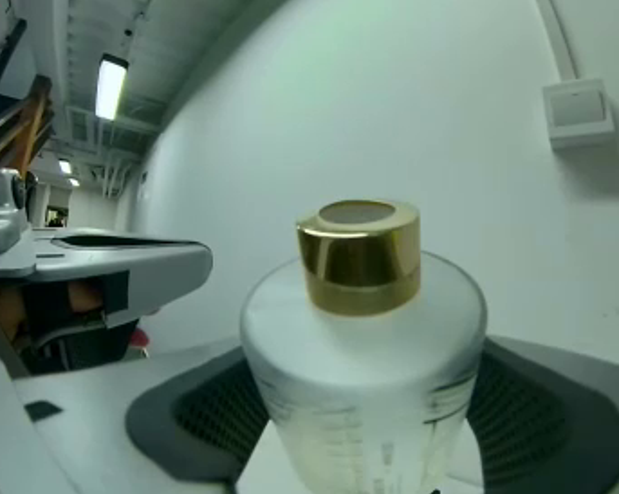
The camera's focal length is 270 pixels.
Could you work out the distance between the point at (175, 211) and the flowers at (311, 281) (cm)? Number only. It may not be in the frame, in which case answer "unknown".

unknown

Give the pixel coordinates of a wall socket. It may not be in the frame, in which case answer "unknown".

(580, 114)

